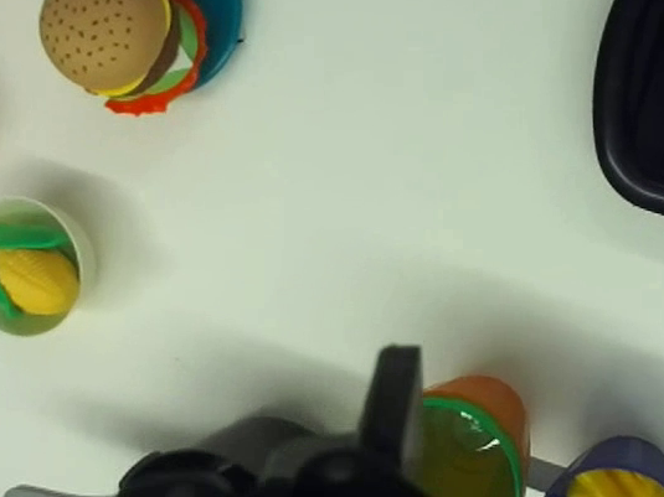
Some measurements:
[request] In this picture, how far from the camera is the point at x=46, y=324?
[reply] approximately 54.3 cm
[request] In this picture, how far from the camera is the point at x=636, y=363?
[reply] approximately 45.4 cm
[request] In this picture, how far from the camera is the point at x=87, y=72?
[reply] approximately 48.0 cm
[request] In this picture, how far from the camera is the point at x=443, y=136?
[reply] approximately 47.5 cm
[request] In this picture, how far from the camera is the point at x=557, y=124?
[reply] approximately 45.1 cm
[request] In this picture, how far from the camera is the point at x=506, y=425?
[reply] approximately 41.4 cm
